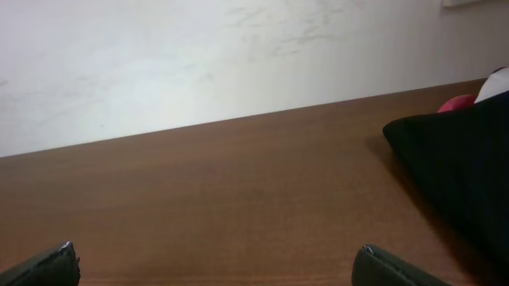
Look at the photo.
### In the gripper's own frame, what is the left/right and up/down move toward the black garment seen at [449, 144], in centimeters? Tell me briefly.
Shift 27.8cm right and 6.8cm down.

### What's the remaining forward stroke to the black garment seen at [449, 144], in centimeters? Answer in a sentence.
The axial distance from the jaws to the black garment is 25.0cm.

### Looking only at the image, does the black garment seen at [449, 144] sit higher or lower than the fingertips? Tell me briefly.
In the image, the black garment seen at [449, 144] appears higher than the fingertips.

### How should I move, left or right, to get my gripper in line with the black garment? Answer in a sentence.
Horizontally, the black garment is offset from the gripper to the right.

